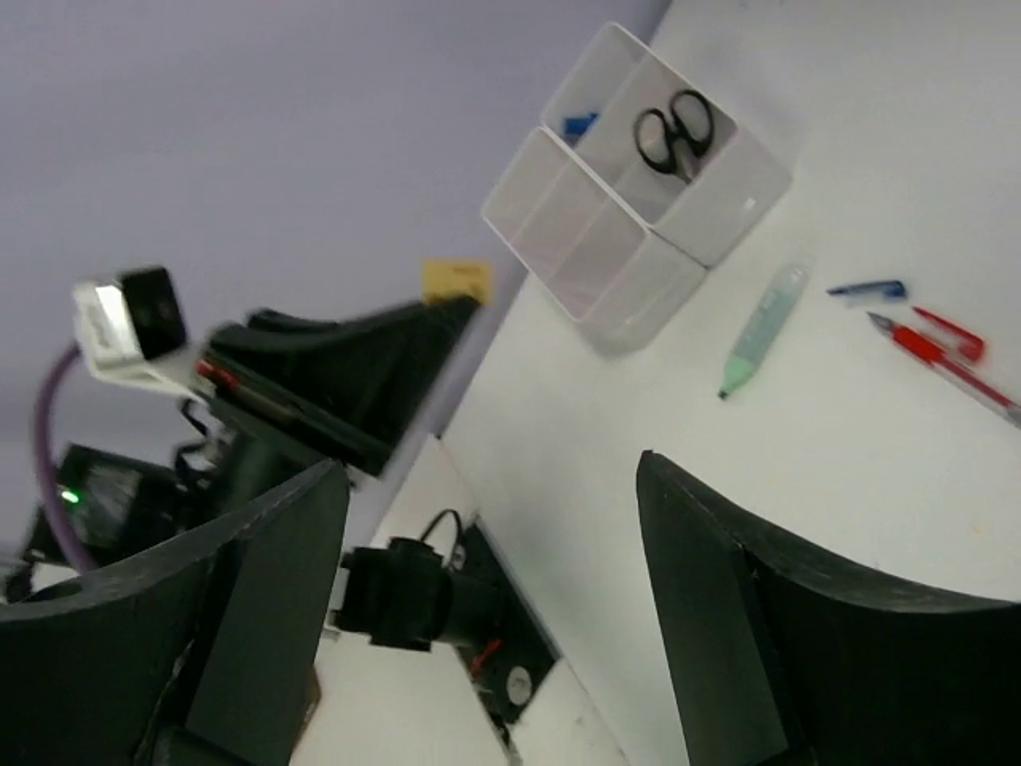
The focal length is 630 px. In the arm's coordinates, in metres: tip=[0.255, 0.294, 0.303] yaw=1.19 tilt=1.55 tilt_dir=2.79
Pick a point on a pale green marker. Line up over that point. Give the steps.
Pale green marker: pixel (763, 326)
Going straight down, the gripper lands at: (987, 659)
Offset right in the picture: about -0.039 m
Offset up in the picture: about 0.224 m
Picture right, in the arm's axes = (cos(yaw), sin(yaw)) = (cos(1.19), sin(1.19)) = (0.372, 0.928)
Picture up, in the arm's axes = (-sin(yaw), cos(yaw)) = (-0.928, 0.372)
Move = offset right * picture right + offset up * picture up = -0.039 * (0.372, 0.928) + 0.224 * (-0.928, 0.372) = (-0.222, 0.047) m
Goal = tip + move = (0.255, 0.294) + (-0.222, 0.047) = (0.033, 0.341) m
Distance to move = sqrt((-0.222)^2 + 0.047^2) = 0.227 m
Lined up before the move (within 0.02 m)? 0.227 >= 0.02, so no
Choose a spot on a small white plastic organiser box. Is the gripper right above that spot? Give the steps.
Small white plastic organiser box: pixel (622, 238)
Going straight down, the gripper lands at: (987, 659)
Offset right in the picture: about -0.102 m
Offset up in the picture: about 0.337 m
Picture right, in the arm's axes = (cos(yaw), sin(yaw)) = (cos(1.19), sin(1.19)) = (0.372, 0.928)
Picture up, in the arm's axes = (-sin(yaw), cos(yaw)) = (-0.928, 0.372)
Move = offset right * picture right + offset up * picture up = -0.102 * (0.372, 0.928) + 0.337 * (-0.928, 0.372) = (-0.351, 0.031) m
Goal = tip + move = (0.255, 0.294) + (-0.351, 0.031) = (-0.096, 0.325) m
Distance to move = sqrt((-0.351)^2 + 0.031^2) = 0.352 m
Lined up (within 0.02 m)? 0.352 >= 0.02, so no
